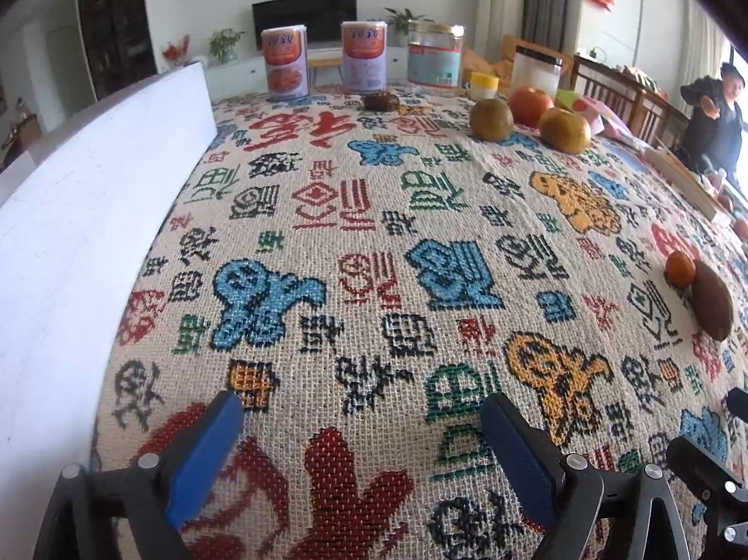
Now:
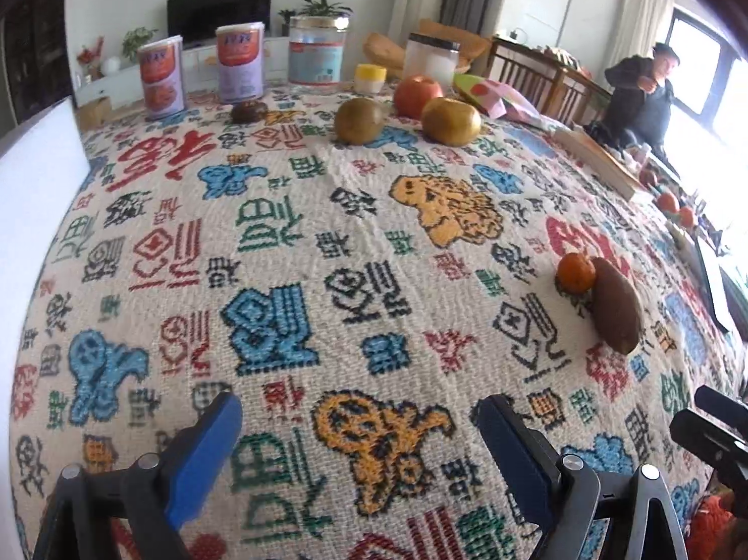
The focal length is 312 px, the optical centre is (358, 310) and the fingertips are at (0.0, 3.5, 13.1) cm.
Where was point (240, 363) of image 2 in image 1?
[431, 299]
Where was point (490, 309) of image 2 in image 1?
[623, 286]
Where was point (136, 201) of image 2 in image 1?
[284, 159]
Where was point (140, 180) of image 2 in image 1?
[282, 144]
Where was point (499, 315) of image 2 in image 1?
[630, 293]
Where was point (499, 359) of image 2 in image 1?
[635, 326]
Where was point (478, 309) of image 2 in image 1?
[615, 284]
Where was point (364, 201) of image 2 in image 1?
[511, 186]
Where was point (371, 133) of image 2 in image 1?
[504, 133]
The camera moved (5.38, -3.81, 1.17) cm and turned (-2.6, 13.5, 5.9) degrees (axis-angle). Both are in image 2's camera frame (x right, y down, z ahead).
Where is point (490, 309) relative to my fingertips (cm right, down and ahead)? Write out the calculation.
Match in image 1: (623, 286)
Lens distortion: too large to triangulate
Estimated depth ~ 17.2 cm
Right of the camera ~ 7.7 cm
Down from the camera ~ 0.0 cm
Offset = (right, down, depth) - fingertips = (7.7, 0.0, 17.2) - (0.0, 3.5, 13.1) = (7.7, -3.5, 4.1) cm
If I closed now, would that point be between the fingertips? no
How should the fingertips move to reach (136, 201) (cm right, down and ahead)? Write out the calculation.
Match in image 1: (284, 159)
Lens distortion: too large to triangulate
Estimated depth ~ 19.7 cm
Right of the camera ~ -18.3 cm
Down from the camera ~ -8.9 cm
Offset = (right, down, depth) - fingertips = (-18.3, -8.9, 19.7) - (0.0, 3.5, 13.1) = (-18.3, -12.4, 6.6) cm
If I closed now, would that point be between the fingertips? no
